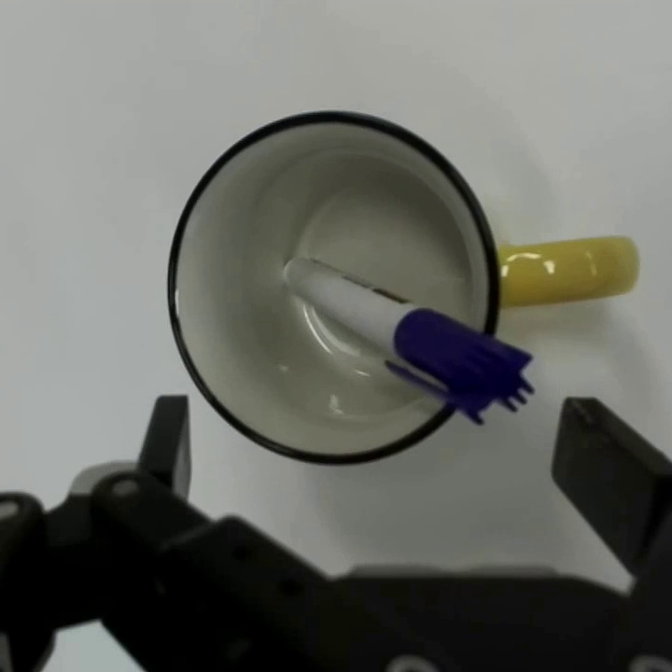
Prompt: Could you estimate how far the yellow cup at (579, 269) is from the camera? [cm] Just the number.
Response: 18

